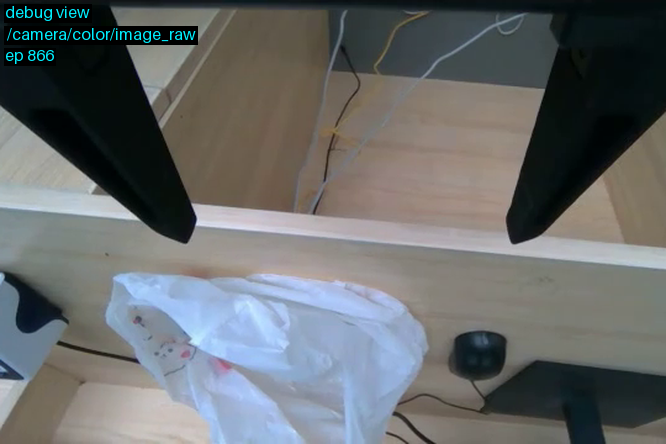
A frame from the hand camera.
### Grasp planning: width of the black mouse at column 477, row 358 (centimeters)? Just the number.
4.6

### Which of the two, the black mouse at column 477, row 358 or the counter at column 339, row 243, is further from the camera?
black mouse

